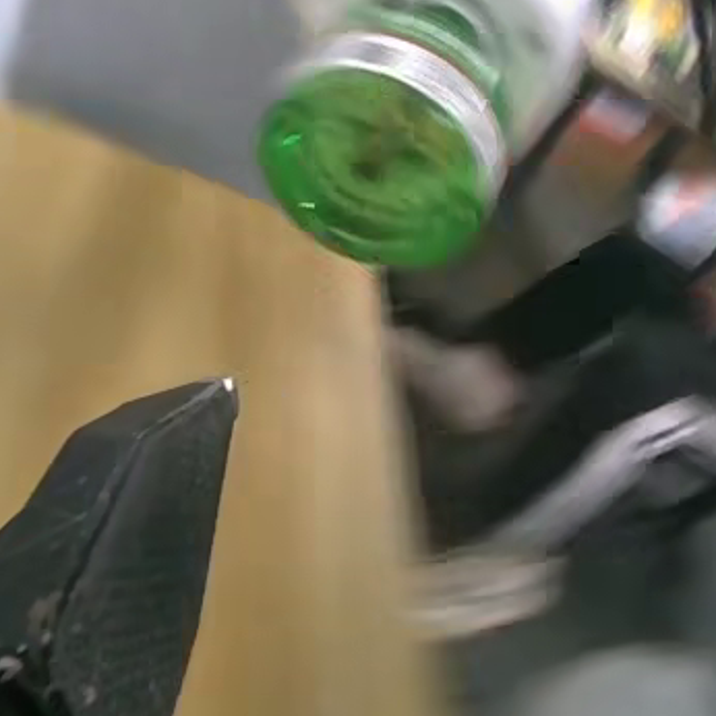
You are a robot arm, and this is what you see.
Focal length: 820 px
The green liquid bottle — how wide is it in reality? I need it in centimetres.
roughly 4.2 cm
